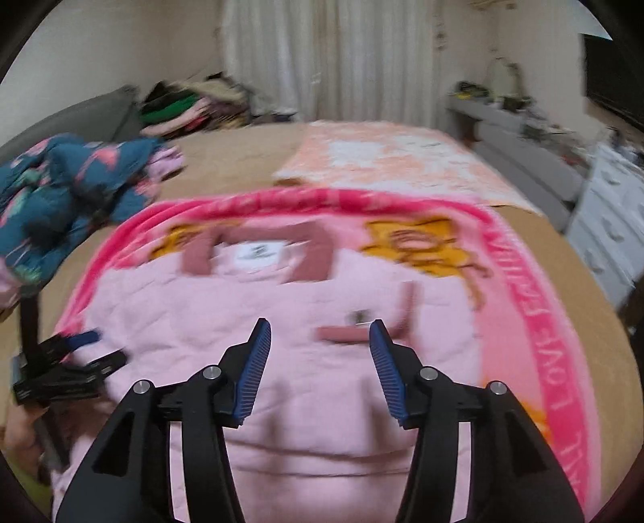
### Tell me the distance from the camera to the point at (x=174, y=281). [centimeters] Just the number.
25.6

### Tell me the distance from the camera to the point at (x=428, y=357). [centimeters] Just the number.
19.2

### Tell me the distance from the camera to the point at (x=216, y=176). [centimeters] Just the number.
71.7

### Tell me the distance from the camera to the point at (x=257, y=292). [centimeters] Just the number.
24.3

